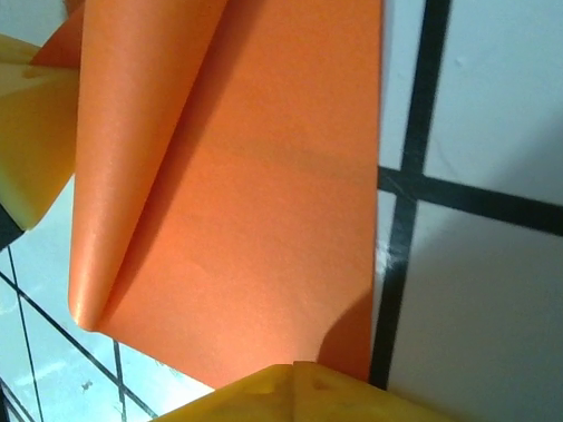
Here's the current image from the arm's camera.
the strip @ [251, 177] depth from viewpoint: 3.5 in.
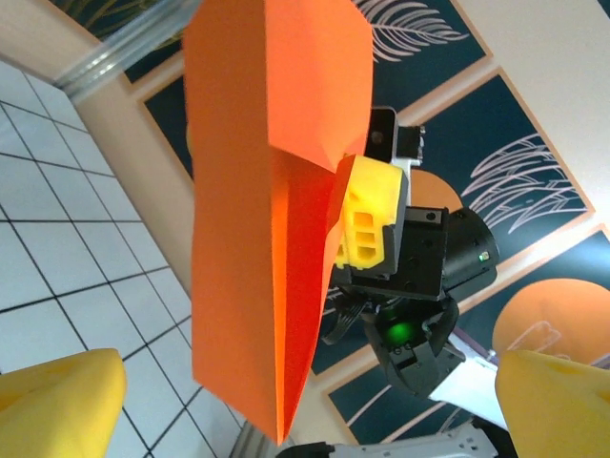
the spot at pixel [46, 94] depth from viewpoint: 25.7 in.
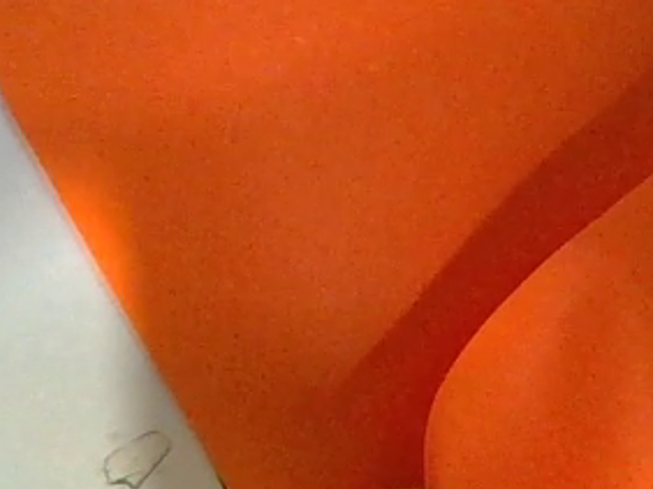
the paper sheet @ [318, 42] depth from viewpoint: 3.6 in.
